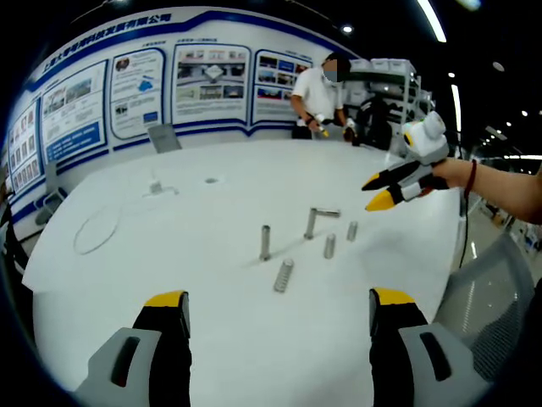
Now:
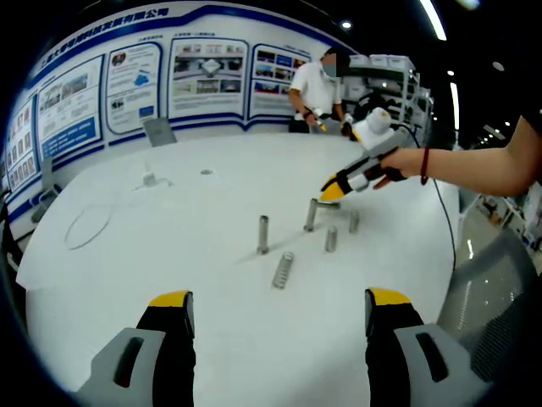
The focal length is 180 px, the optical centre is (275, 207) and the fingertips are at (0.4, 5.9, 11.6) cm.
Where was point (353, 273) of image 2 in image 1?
[353, 278]
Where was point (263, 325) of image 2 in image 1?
[265, 326]
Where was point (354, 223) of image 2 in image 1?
[352, 230]
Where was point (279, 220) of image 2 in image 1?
[280, 228]
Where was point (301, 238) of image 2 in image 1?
[301, 245]
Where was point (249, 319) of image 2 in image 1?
[251, 320]
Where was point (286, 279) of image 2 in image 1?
[286, 284]
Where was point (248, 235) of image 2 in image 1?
[251, 242]
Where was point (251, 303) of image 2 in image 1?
[253, 305]
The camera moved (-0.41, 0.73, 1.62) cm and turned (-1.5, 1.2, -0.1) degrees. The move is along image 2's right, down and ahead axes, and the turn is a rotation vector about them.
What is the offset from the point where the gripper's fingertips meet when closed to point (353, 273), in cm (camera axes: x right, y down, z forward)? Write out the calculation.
Same point in image 1: (353, 278)
Lens distortion: too large to triangulate
Depth by eye ~ 22.3 cm
Right of the camera ~ 10.9 cm
Down from the camera ~ 9.2 cm
From the fingertips = (right, down, depth) - fingertips = (10.9, 9.2, 22.3) - (0.4, 5.9, 11.6) = (10.5, 3.3, 10.7) cm
Between the fingers? no
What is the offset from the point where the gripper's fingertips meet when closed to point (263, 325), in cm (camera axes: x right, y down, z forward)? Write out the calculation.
Same point in image 1: (265, 326)
Lens distortion: too large to triangulate
Depth by eye ~ 15.8 cm
Right of the camera ~ -1.3 cm
Down from the camera ~ 12.2 cm
From the fingertips = (right, down, depth) - fingertips = (-1.3, 12.2, 15.8) - (0.4, 5.9, 11.6) = (-1.7, 6.3, 4.2) cm
Between the fingers? no
